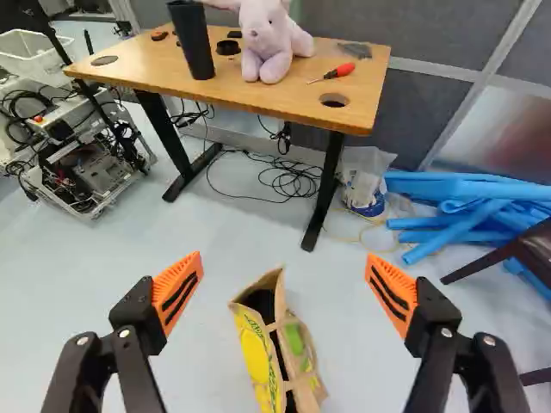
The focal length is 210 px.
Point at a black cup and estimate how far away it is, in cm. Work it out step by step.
Location: (191, 41)
Edge pixels: (180, 43), (208, 34)
Apparent size = √((208 - 180)² + (43 - 34)²) = 29 px
Physical size ≈ 6.9 cm
Distance from the camera = focal length × physical size / apparent size = 210 × 6.9 / 29 = 50.0 cm
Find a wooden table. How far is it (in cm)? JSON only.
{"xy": [147, 70], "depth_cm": 60.2}
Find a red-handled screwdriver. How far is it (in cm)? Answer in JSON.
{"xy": [337, 70], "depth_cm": 61.9}
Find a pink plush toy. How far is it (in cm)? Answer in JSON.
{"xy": [264, 39], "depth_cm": 52.4}
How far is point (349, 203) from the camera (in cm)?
109.8
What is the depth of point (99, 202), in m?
1.08
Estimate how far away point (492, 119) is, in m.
0.85
